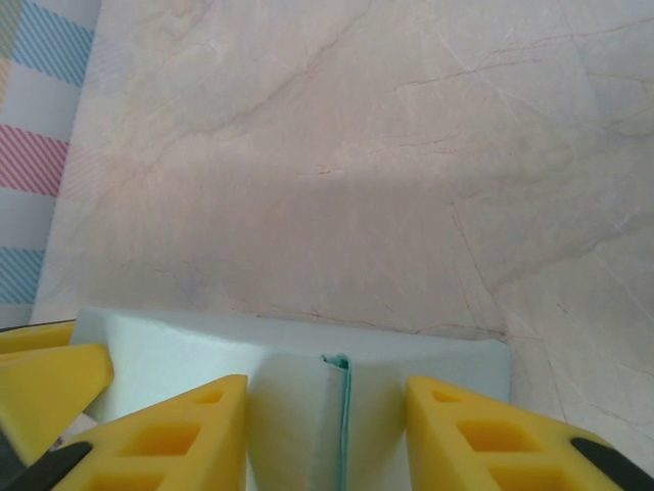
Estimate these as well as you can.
Which of these is closer to the viewer: the point at [266, 315] or the point at [247, 68]? Answer: The point at [266, 315]
Let me know whether the point at [274, 128] is farther from the camera than 10 cm. Return a boolean. Answer: True
Where along the depth axis is the point at [466, 238], counting from the camera? Answer: 17.0 cm
